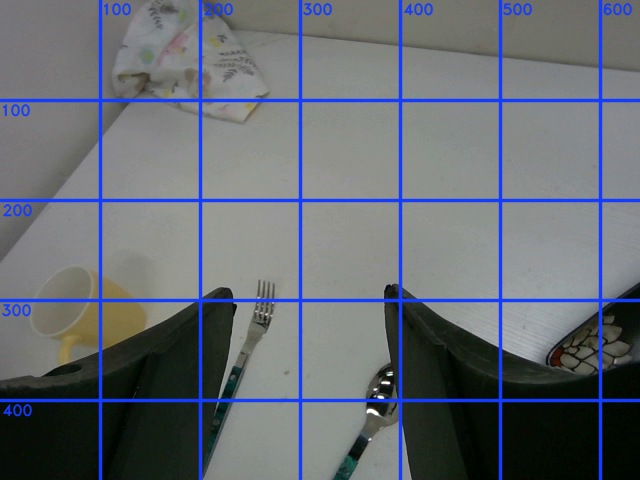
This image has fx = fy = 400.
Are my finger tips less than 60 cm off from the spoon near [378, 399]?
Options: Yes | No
Yes
